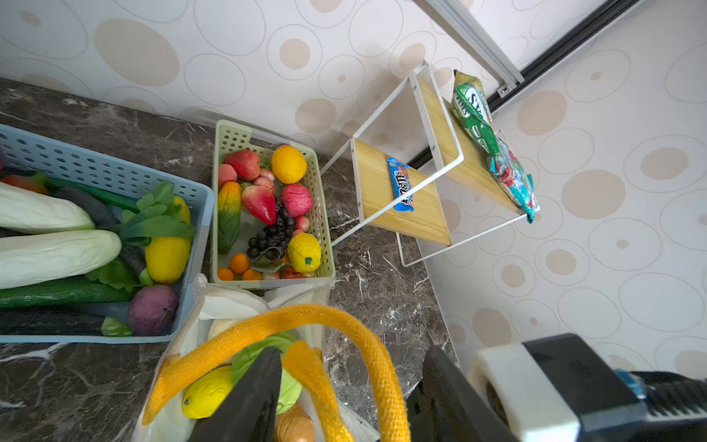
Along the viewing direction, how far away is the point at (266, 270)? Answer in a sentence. The point at (266, 270) lies at roughly 426 mm from the camera.
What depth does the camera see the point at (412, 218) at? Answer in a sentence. The point at (412, 218) is at a depth of 564 mm.
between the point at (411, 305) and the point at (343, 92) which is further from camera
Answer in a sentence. For the point at (411, 305) versus the point at (343, 92), the deeper object is the point at (411, 305).
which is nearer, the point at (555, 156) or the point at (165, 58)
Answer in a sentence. Of the point at (555, 156) and the point at (165, 58), the camera is closer to the point at (165, 58).
